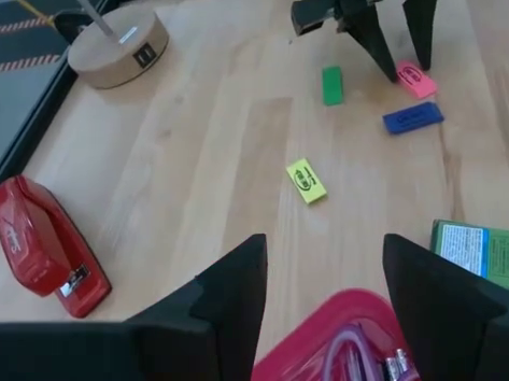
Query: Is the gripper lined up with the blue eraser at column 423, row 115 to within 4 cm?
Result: no
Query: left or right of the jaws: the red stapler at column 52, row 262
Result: left
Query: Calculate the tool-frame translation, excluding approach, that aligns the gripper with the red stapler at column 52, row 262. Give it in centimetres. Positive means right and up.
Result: (-21, -9)
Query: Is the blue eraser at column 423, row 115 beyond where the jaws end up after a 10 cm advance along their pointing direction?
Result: yes
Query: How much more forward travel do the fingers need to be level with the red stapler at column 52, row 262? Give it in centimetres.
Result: 14
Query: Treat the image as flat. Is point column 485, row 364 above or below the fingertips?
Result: below
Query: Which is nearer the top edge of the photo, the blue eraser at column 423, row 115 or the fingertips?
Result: the blue eraser at column 423, row 115
